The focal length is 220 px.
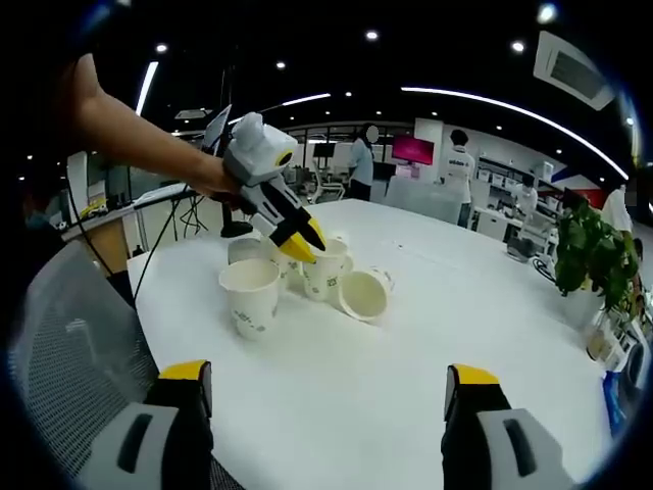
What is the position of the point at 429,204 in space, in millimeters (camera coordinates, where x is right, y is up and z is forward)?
(584, 317, 1105)

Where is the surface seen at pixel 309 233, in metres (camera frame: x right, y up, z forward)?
(-0.025, 0.039, 0.310)

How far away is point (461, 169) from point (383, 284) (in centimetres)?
236.5

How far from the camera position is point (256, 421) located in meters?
0.151

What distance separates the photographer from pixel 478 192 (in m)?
2.409

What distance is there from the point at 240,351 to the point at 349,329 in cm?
14.7

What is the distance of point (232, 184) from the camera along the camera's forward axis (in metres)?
0.243

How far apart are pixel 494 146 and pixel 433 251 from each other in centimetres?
526.2

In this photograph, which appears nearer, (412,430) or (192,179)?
(412,430)

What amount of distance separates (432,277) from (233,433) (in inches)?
18.03

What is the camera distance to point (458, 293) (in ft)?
1.252

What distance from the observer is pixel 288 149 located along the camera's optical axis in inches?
9.34

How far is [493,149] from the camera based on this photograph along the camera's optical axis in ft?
11.164

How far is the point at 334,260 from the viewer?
30.3 cm

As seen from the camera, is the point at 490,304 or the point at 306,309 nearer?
the point at 306,309

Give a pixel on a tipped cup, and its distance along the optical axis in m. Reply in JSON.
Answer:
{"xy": [363, 294], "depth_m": 0.293}

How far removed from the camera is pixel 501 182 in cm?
352.4

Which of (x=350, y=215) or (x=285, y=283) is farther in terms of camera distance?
(x=350, y=215)
